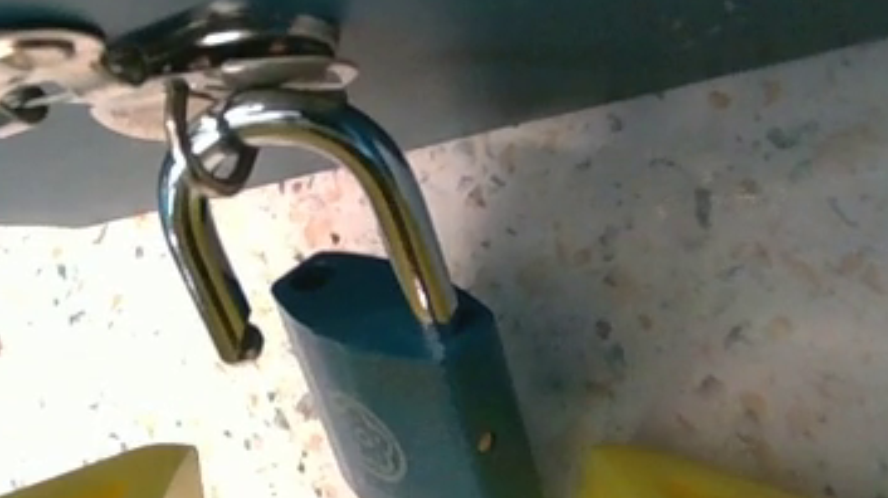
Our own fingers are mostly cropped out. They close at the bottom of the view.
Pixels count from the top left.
to point at the small bluish-grey metal padlock near (401, 401) how must the gripper move in left right and up down -> right: 0.1cm; up: 1.5cm
How far from the camera would you say the small bluish-grey metal padlock near (401, 401) is? -> 8.3cm
